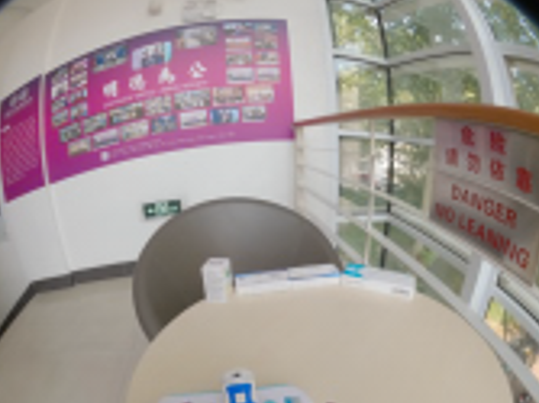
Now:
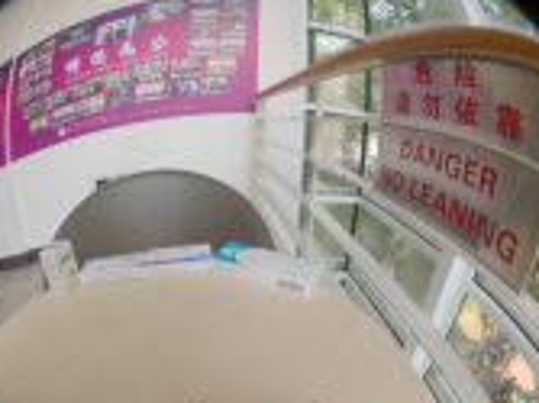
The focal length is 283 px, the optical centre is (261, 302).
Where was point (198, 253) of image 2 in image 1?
[328, 270]
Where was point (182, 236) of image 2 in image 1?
[260, 258]
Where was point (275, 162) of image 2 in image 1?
[315, 187]
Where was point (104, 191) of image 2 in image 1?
[181, 217]
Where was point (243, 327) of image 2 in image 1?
[382, 317]
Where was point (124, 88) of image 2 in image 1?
[167, 114]
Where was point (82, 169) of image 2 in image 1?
[129, 193]
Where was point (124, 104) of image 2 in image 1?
[168, 131]
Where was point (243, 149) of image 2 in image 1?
[285, 175]
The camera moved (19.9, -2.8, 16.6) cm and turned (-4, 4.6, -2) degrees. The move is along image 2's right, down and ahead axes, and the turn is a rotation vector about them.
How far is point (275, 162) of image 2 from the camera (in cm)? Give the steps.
Match in image 1: (315, 187)
Lens distortion: too large to triangulate
Depth: about 201.7 cm
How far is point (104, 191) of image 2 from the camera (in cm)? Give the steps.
Match in image 1: (181, 217)
Lens distortion: too large to triangulate
Depth: about 87.6 cm
